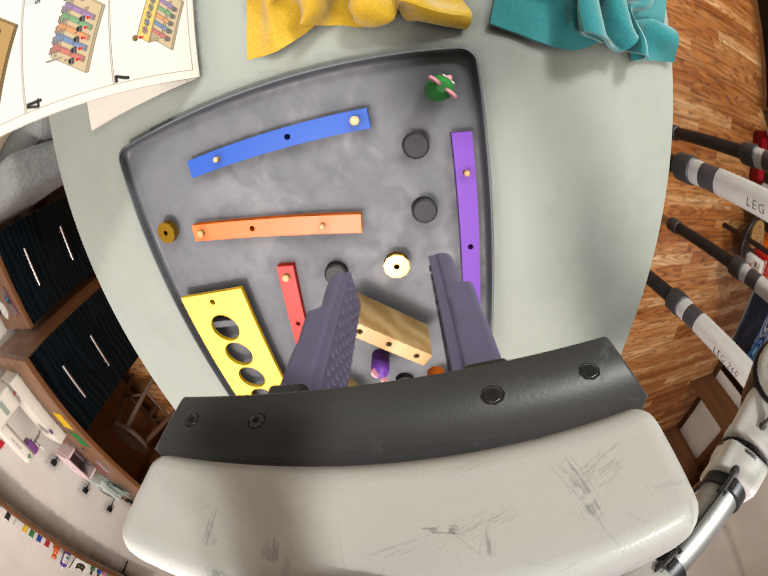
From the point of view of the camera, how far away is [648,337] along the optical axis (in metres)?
1.437

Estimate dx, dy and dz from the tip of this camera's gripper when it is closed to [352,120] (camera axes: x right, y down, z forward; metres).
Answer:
(-0.033, -0.148, 0.109)

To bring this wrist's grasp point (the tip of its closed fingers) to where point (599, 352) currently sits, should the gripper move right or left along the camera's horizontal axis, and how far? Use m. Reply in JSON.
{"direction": "right", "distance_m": 0.041}

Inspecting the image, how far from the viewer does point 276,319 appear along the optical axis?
0.397m

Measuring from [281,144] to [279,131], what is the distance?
0.043ft

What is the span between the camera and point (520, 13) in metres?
0.209

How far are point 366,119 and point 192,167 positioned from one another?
19.3 centimetres

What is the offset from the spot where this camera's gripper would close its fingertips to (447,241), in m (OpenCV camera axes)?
(0.064, -0.047, 0.185)

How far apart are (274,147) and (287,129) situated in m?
0.022

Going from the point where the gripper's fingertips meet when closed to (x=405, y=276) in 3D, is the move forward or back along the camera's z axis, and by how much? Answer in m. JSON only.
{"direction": "forward", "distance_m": 0.208}

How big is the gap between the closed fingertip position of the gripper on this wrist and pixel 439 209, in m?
0.192

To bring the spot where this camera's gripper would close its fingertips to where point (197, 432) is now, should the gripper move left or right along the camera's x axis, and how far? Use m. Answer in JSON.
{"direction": "left", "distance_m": 0.049}

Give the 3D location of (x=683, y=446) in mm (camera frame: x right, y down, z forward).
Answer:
(2845, 1506, 1821)

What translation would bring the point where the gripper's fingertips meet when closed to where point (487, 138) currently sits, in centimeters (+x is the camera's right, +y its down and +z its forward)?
(9.2, -13.7, 11.5)

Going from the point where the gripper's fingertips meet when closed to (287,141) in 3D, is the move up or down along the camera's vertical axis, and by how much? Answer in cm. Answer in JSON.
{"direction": "up", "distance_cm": 13.7}

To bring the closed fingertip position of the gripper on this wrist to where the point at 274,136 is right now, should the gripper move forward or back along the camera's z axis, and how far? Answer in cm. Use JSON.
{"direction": "forward", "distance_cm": 12.1}

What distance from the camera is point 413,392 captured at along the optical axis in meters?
0.062

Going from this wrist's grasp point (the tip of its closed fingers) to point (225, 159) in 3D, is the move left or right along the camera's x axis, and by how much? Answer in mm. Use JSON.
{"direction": "left", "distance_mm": 167}

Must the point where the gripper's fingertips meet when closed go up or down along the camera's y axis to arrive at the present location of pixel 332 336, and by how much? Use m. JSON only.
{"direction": "down", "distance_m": 0.020}

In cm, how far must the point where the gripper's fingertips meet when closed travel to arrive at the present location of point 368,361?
29.6
